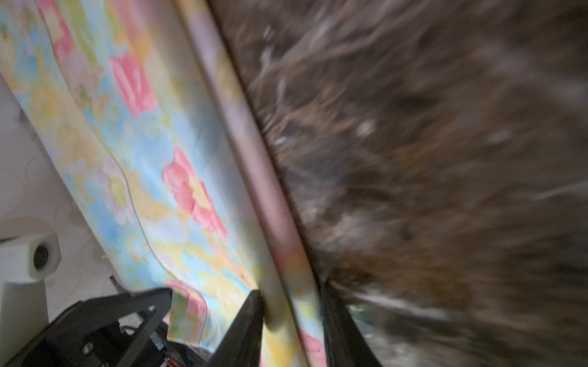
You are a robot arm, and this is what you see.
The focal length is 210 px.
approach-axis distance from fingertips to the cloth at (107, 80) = 5 cm
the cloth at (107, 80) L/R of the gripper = Left
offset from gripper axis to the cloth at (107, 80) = 10 cm to the left; 8 cm up
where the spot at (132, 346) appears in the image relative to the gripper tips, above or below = Below
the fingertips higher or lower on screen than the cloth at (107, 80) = Lower
